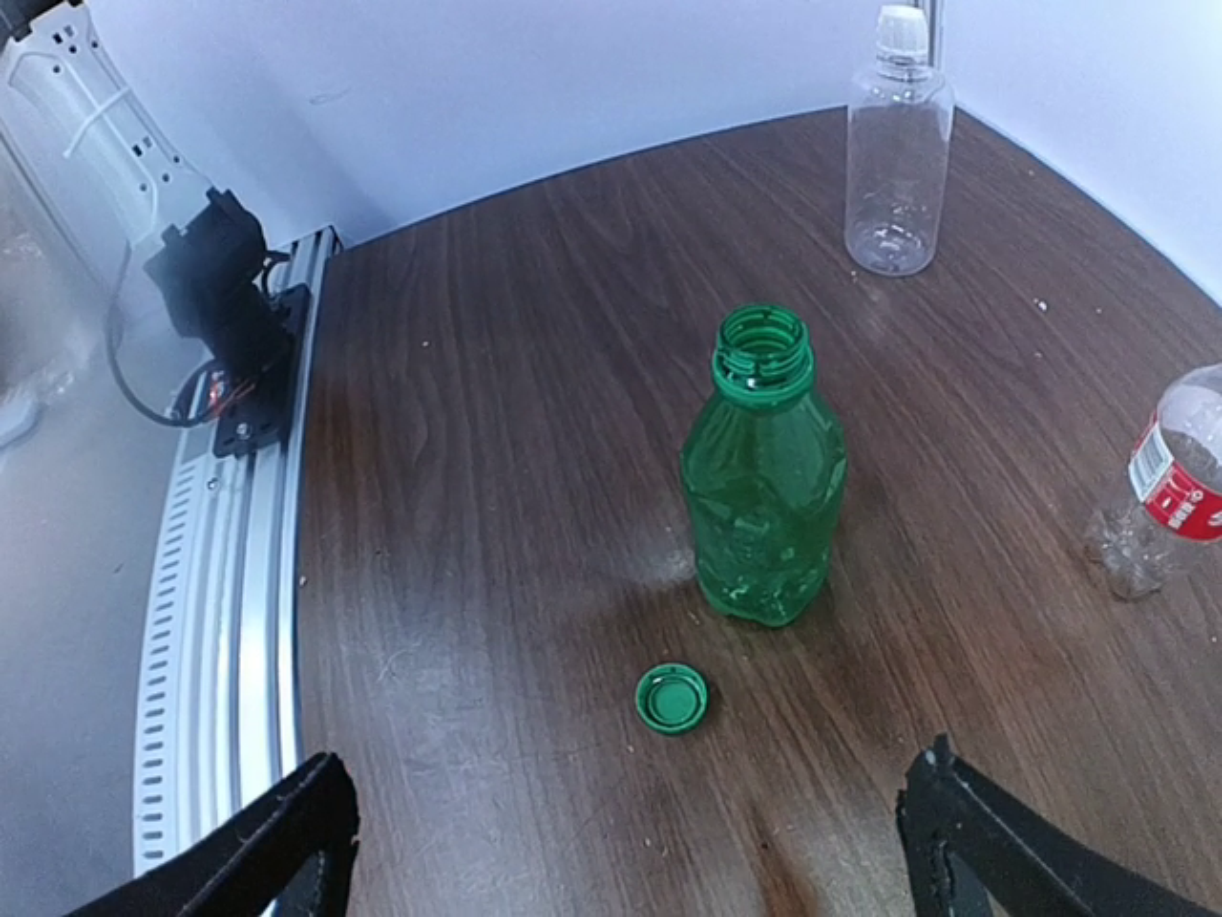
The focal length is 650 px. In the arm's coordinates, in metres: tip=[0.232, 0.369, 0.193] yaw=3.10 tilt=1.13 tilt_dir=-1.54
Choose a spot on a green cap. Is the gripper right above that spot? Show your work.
Green cap: pixel (673, 692)
Where the gripper would land: (700, 870)
Offset right in the picture ≈ -0.007 m
Offset up in the picture ≈ 0.081 m
Picture right, in the arm's axes = (cos(yaw), sin(yaw)) = (cos(3.10), sin(3.10)) = (-0.999, 0.042)
Picture up, in the arm's axes = (-sin(yaw), cos(yaw)) = (-0.042, -0.999)
Move = offset right × picture right + offset up × picture up = -0.007 × (-0.999, 0.042) + 0.081 × (-0.042, -0.999) = (0.004, -0.081) m
Goal = tip + move = (0.232, 0.369) + (0.004, -0.081) = (0.236, 0.288) m
Distance to move = √(0.004² + (-0.081)²) = 0.081 m
Lined up (within 0.02 m)? 0.081 ≥ 0.02, so no
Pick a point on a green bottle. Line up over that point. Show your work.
Green bottle: pixel (766, 459)
Where the gripper would land: (700, 870)
Offset right in the picture ≈ 0.036 m
Offset up in the picture ≈ 0.112 m
Picture right, in the arm's axes = (cos(yaw), sin(yaw)) = (cos(3.10), sin(3.10)) = (-0.999, 0.042)
Picture up, in the arm's axes = (-sin(yaw), cos(yaw)) = (-0.042, -0.999)
Move = offset right × picture right + offset up × picture up = 0.036 × (-0.999, 0.042) + 0.112 × (-0.042, -0.999) = (-0.041, -0.110) m
Goal = tip + move = (0.232, 0.369) + (-0.041, -0.110) = (0.191, 0.259) m
Distance to move = √((-0.041)² + (-0.110)²) = 0.117 m
Lined up before the move (within 0.02 m)? 0.117 ≥ 0.02, so no
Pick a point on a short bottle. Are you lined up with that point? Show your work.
Short bottle: pixel (902, 104)
Where the gripper would land: (700, 870)
Offset right in the picture ≈ 0.165 m
Offset up in the picture ≈ 0.348 m
Picture right, in the arm's axes = (cos(yaw), sin(yaw)) = (cos(3.10), sin(3.10)) = (-0.999, 0.042)
Picture up, in the arm's axes = (-sin(yaw), cos(yaw)) = (-0.042, -0.999)
Move = offset right × picture right + offset up × picture up = 0.165 × (-0.999, 0.042) + 0.348 × (-0.042, -0.999) = (-0.179, -0.341) m
Goal = tip + move = (0.232, 0.369) + (-0.179, -0.341) = (0.053, 0.028) m
Distance to move = √((-0.179)² + (-0.341)²) = 0.385 m
Lined up (within 0.02 m)? 0.385 ≥ 0.02, so no
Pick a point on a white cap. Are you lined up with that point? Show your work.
White cap: pixel (902, 33)
Where the gripper would land: (700, 870)
Offset right in the picture ≈ 0.170 m
Offset up in the picture ≈ 0.363 m
Picture right, in the arm's axes = (cos(yaw), sin(yaw)) = (cos(3.10), sin(3.10)) = (-0.999, 0.042)
Picture up, in the arm's axes = (-sin(yaw), cos(yaw)) = (-0.042, -0.999)
Move = offset right × picture right + offset up × picture up = 0.170 × (-0.999, 0.042) + 0.363 × (-0.042, -0.999) = (-0.185, -0.355) m
Goal = tip + move = (0.232, 0.369) + (-0.185, -0.355) = (0.047, 0.014) m
Distance to move = √((-0.185)² + (-0.355)²) = 0.400 m
Lined up (within 0.02 m)? 0.400 ≥ 0.02, so no
